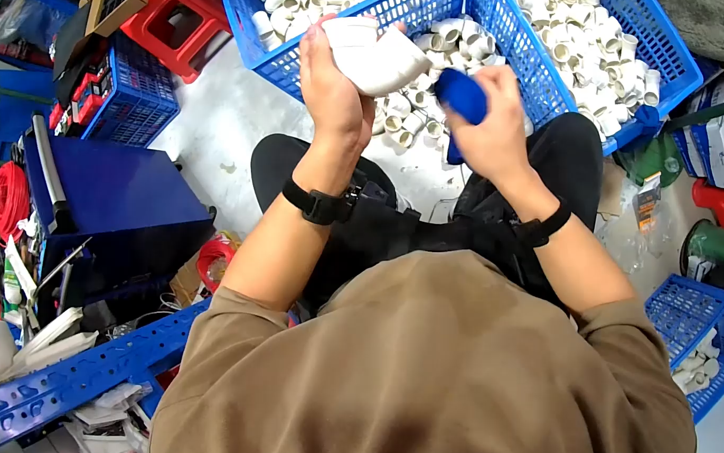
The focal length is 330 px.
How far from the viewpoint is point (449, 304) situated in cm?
33.5

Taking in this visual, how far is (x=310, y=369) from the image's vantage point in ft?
0.81

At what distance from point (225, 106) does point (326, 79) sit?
119.8 centimetres

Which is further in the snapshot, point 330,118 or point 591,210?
point 591,210

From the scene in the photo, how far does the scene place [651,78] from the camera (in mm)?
648

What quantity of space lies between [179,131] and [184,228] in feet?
1.47

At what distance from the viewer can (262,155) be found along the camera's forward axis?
2.127ft

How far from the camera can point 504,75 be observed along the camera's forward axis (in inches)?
12.34

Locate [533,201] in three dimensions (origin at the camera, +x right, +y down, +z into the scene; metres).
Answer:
(0.193, -0.025, 0.332)

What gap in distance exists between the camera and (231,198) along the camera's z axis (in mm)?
1264

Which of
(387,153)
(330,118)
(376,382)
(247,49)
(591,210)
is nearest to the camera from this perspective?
(376,382)

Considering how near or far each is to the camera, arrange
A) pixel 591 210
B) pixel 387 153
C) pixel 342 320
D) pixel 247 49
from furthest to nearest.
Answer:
pixel 387 153 → pixel 247 49 → pixel 591 210 → pixel 342 320

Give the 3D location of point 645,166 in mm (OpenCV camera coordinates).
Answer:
(1123, -206, 912)

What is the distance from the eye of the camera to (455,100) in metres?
0.32

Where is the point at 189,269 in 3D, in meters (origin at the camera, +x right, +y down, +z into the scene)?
(-0.702, 0.187, 1.185)

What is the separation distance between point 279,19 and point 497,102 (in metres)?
0.95

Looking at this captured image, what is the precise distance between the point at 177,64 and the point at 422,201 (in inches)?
46.26

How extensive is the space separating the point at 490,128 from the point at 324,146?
173 millimetres

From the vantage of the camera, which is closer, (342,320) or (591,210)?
(342,320)

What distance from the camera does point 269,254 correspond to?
0.34 metres

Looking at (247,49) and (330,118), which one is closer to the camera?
(330,118)

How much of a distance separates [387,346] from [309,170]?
0.609 ft

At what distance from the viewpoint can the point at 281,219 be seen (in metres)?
0.34
